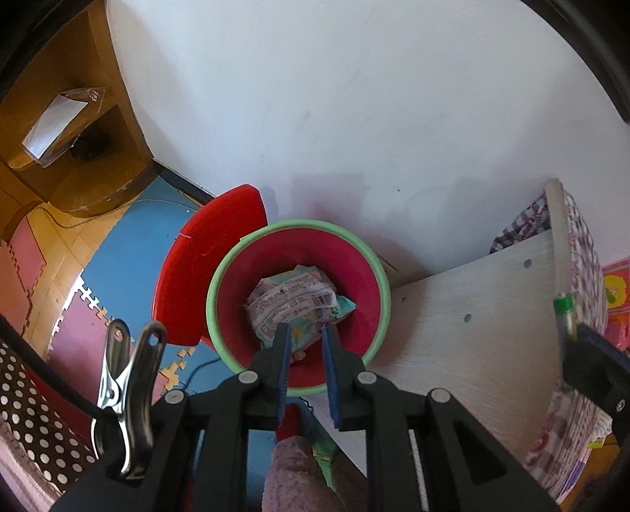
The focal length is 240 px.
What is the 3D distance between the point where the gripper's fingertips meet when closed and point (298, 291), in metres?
0.30

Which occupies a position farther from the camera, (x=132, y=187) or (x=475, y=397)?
(x=132, y=187)

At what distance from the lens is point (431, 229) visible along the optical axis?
0.35m

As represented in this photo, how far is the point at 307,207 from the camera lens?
0.49 meters

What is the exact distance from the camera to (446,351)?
0.877 ft

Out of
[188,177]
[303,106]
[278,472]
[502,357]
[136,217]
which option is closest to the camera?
[502,357]

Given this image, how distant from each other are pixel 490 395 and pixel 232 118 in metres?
0.54

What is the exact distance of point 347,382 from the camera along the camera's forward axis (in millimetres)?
80

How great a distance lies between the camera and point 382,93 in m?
0.21

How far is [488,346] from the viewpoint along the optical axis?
20.5 cm

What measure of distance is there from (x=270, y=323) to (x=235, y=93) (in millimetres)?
405

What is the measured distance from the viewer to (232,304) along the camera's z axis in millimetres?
380

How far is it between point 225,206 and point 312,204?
19.7 centimetres

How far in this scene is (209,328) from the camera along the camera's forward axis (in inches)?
11.31

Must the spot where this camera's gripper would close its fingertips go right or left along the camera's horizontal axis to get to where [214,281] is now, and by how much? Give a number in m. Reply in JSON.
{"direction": "left", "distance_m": 0.123}

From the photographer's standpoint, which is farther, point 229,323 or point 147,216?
point 147,216

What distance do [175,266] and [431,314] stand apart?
392 mm

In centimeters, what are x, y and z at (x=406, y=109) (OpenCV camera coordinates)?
(11.2, -17.7, 20.9)

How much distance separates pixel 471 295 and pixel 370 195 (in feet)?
0.72

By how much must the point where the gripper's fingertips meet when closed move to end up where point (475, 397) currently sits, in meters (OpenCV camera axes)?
(0.177, 0.100, 0.050)

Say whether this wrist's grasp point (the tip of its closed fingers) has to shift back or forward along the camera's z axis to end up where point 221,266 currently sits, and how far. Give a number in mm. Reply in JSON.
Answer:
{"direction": "forward", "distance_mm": 188}

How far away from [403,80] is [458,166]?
0.12 metres

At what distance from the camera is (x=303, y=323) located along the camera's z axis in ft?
1.48

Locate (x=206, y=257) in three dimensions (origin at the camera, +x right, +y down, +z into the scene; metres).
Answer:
(-0.156, -0.018, 0.358)

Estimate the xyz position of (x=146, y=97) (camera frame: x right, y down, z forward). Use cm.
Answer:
(-39.3, -42.3, 38.2)

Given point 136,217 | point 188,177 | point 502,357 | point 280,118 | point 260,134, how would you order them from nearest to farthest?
point 502,357 → point 280,118 → point 260,134 → point 188,177 → point 136,217

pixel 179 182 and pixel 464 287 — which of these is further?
pixel 179 182
